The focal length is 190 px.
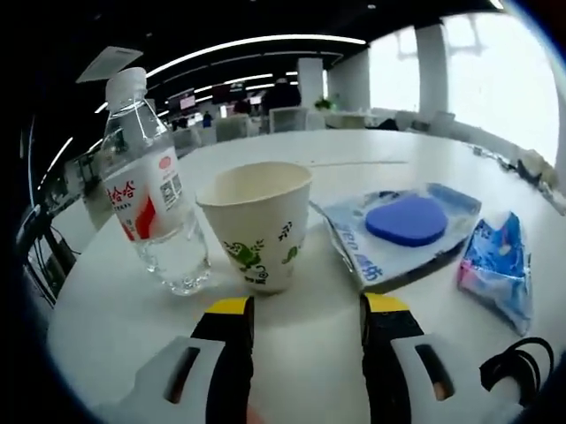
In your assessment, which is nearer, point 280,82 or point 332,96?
point 280,82

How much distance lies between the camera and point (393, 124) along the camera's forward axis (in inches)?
82.42

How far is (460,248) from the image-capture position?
0.481ft

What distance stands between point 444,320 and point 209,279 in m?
0.19

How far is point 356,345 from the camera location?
93 mm

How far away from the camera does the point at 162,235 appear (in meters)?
0.10

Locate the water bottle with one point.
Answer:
(146, 190)

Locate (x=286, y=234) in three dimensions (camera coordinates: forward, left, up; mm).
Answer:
(106, 8, -9)

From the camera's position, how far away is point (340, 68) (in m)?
4.39

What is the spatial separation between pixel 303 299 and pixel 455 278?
13.6 centimetres

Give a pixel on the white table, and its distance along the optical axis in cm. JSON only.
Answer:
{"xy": [371, 159], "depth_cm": 40.7}

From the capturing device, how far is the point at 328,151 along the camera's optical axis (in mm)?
476

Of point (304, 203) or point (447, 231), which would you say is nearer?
point (304, 203)

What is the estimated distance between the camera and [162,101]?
10.422 ft

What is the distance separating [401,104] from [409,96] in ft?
0.85

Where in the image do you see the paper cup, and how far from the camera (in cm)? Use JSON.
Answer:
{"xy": [258, 225], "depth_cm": 9.5}

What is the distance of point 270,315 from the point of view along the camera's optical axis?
0.12 m

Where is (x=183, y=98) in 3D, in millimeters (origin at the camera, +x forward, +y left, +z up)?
(2219, 1987, 2022)

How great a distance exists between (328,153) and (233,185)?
1.263ft

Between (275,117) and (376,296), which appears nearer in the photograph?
(376,296)
